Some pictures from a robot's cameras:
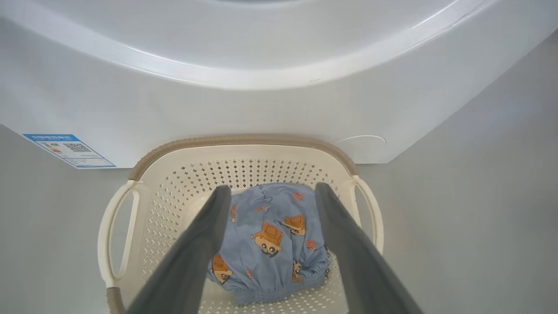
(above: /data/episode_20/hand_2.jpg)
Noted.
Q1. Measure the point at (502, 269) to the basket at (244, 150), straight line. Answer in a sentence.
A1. The segment joining the point at (502, 269) and the basket at (244, 150) has a length of 50.4cm.

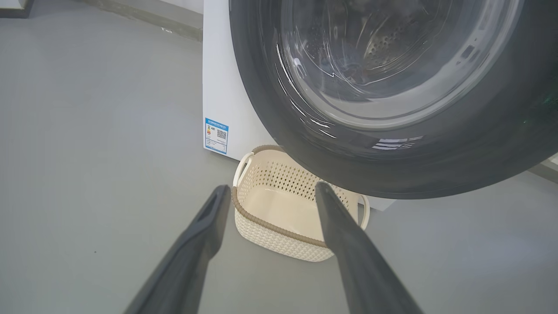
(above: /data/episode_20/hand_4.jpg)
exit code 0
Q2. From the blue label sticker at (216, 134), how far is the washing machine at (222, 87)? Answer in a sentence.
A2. distance from the blue label sticker at (216, 134) to the washing machine at (222, 87) is roughly 14.7cm

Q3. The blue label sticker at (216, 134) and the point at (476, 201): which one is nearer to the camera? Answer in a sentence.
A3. Measured from the camera, the closer of the blue label sticker at (216, 134) and the point at (476, 201) is the blue label sticker at (216, 134).

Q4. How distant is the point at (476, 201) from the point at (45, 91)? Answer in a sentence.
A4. Measured point to point, the point at (45, 91) and the point at (476, 201) are 159.9cm apart.

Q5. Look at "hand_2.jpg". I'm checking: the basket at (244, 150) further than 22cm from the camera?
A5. Yes

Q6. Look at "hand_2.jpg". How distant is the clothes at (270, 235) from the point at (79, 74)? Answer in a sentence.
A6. The clothes at (270, 235) lie at a distance from the point at (79, 74) of about 27.6cm.

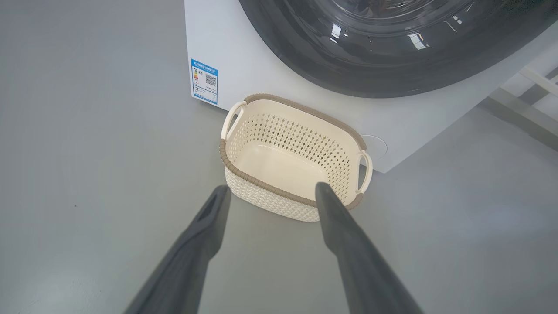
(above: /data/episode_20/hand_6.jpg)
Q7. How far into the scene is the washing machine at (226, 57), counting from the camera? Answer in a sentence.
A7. The camera sees the washing machine at (226, 57) at a depth of 43.5cm.

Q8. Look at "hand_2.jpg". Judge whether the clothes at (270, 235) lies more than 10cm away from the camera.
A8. Yes

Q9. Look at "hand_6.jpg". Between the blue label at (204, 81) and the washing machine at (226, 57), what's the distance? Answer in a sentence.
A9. Going straight from the blue label at (204, 81) to the washing machine at (226, 57) covers 10.0cm.

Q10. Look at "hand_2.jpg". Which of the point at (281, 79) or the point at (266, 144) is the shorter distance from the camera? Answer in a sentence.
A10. Out of the point at (281, 79) and the point at (266, 144), closest to the camera is the point at (281, 79).

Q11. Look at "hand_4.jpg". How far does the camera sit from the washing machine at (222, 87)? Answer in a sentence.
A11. The distance from the camera to the washing machine at (222, 87) comes out to 47.7cm.

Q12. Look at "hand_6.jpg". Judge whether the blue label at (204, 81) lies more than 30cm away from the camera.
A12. Yes

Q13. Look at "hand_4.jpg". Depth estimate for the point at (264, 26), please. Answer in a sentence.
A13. The distance from the camera to the point at (264, 26) comes out to 36.2cm.

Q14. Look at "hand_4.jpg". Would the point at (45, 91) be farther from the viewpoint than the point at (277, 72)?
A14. Yes

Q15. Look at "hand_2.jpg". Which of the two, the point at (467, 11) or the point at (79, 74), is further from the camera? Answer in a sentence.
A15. Of the point at (467, 11) and the point at (79, 74), the more remote from the camera is the point at (79, 74).

